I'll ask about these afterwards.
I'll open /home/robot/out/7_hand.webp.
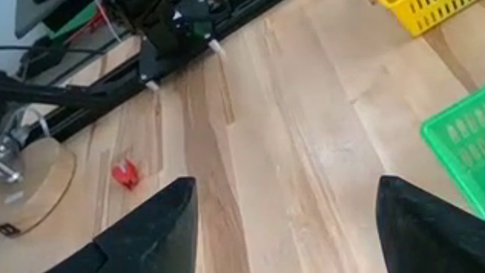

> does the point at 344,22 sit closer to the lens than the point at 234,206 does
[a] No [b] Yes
a
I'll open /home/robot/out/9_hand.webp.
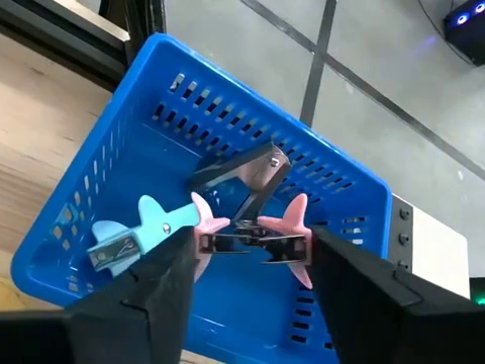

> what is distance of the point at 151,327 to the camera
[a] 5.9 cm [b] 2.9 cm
a
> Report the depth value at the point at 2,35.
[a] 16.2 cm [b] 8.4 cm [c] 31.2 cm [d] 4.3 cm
a
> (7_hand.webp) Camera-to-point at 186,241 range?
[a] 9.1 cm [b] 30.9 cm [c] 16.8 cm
a
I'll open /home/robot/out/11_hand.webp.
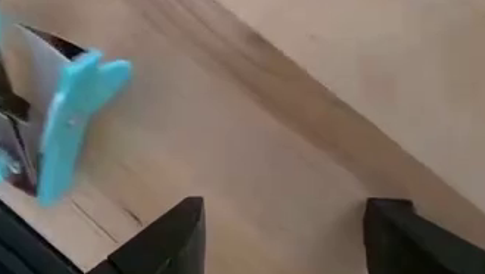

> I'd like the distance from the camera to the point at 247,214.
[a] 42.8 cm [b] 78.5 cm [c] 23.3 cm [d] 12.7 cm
d
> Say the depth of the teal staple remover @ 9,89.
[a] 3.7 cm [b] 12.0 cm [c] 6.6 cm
b
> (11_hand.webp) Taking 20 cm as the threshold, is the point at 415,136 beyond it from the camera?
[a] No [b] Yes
a
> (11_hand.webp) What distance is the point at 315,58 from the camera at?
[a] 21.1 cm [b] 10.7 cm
b
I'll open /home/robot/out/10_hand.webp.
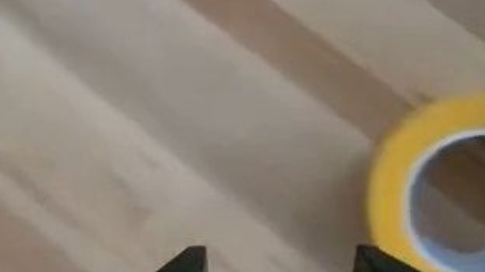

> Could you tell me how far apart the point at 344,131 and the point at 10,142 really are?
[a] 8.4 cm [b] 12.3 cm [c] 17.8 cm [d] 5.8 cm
b
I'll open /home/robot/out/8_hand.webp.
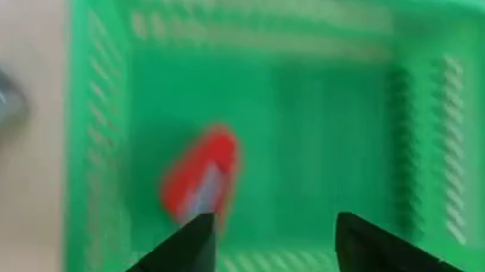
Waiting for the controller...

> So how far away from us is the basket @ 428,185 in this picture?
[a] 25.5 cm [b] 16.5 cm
b
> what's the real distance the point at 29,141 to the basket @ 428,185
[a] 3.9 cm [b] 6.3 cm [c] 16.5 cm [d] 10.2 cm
c
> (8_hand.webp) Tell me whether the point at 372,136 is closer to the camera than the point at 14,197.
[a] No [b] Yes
a
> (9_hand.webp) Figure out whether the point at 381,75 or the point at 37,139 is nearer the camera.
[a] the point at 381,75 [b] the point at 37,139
b
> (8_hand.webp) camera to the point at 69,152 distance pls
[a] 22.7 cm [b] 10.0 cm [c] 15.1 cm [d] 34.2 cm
b
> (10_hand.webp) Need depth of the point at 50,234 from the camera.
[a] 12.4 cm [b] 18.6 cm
b
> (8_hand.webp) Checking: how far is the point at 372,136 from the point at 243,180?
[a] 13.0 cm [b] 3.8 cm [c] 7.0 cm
c
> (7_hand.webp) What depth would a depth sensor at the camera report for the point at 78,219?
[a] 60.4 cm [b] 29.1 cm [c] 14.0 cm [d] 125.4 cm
a
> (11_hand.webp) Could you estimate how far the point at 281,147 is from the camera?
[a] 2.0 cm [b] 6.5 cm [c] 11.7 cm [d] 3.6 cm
c
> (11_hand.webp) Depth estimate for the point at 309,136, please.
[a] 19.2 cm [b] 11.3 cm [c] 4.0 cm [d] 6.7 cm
b
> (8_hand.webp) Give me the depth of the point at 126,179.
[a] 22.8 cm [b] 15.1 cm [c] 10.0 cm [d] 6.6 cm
b
